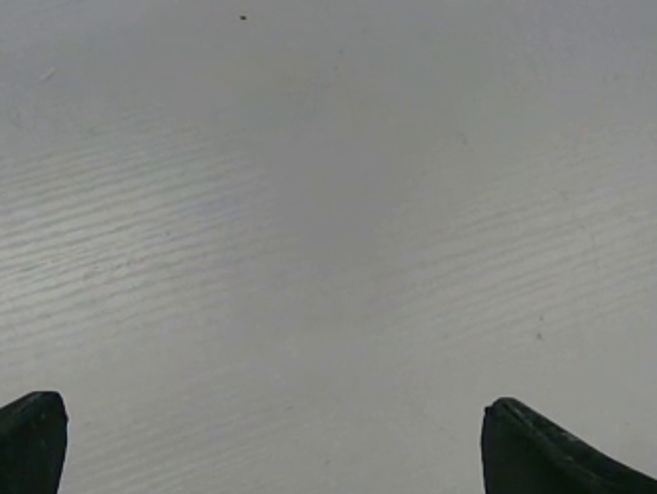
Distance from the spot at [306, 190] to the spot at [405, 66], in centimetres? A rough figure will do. 7 centimetres.
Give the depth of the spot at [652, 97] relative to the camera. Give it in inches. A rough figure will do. 14 inches.
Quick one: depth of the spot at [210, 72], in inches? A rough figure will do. 13 inches.
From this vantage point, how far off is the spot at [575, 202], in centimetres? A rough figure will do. 33 centimetres.
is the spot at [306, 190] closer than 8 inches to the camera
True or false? False.
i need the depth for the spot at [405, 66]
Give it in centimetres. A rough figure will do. 33 centimetres.
